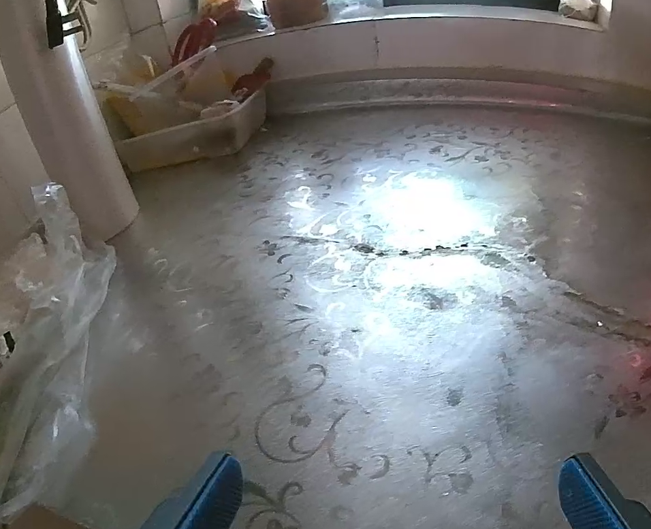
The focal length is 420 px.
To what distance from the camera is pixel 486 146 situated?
1.344 ft

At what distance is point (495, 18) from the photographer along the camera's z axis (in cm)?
43.4

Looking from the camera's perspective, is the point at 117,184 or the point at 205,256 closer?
the point at 205,256

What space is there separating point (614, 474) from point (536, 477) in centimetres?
4.3

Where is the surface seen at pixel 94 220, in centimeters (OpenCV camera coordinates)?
(-25.0, -5.7, 40.5)

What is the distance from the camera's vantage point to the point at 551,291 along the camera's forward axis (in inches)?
9.75

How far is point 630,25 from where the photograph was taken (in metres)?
0.369

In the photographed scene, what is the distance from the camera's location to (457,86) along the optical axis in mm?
500

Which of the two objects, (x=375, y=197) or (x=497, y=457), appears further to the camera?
(x=375, y=197)

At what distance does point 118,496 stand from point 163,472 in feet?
0.115

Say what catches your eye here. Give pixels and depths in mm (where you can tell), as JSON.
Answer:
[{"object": "clear plastic bag", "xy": [26, 351]}, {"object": "white upright pipe", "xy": [67, 126], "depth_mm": 345}]

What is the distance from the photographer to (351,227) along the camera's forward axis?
0.338 meters

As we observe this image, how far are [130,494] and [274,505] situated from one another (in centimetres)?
9.1

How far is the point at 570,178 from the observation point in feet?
1.134

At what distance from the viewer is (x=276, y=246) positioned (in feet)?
1.112

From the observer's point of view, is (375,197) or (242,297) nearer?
(242,297)

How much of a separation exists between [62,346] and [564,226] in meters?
0.403

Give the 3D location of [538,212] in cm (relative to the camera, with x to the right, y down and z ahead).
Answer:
(17.1, -4.8, 31.3)
